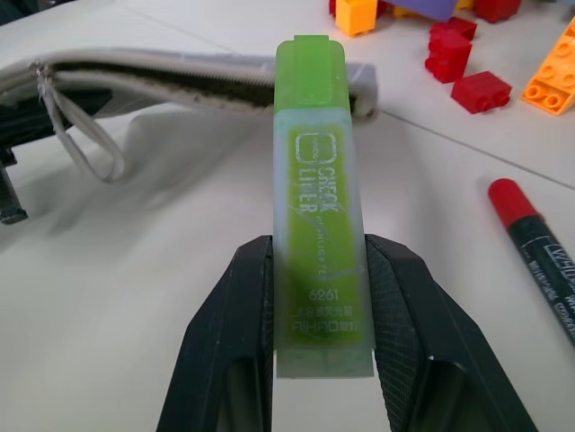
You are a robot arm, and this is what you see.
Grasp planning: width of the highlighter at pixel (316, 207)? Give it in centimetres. 2.2 cm
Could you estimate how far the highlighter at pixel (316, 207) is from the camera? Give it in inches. 3.6 in
